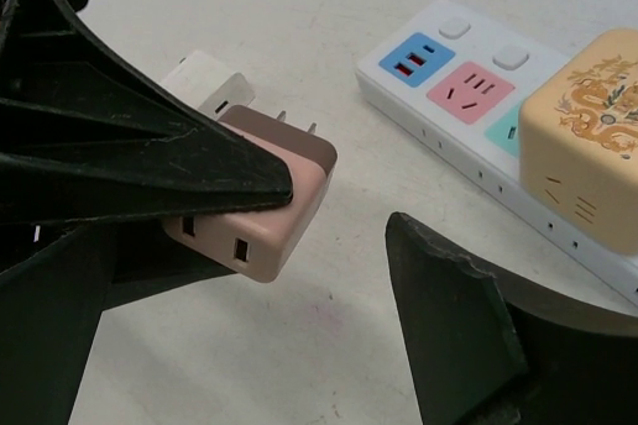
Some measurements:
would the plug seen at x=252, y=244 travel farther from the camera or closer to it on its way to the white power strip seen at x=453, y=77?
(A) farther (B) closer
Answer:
(A)
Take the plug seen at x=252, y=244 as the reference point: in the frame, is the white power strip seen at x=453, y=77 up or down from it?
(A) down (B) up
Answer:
(B)
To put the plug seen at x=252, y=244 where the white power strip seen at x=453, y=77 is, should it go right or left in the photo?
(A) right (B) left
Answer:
(A)
